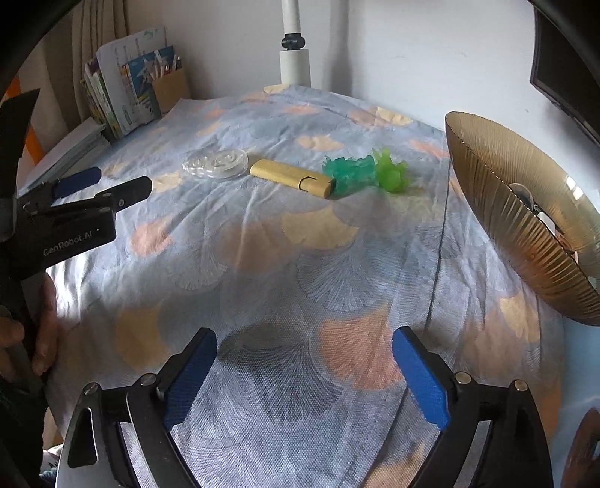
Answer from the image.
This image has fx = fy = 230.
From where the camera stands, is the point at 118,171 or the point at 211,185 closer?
The point at 211,185.
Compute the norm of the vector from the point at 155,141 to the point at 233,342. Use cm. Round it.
41cm.
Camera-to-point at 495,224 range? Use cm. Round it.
11cm.
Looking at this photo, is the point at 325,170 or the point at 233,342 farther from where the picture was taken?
The point at 325,170.
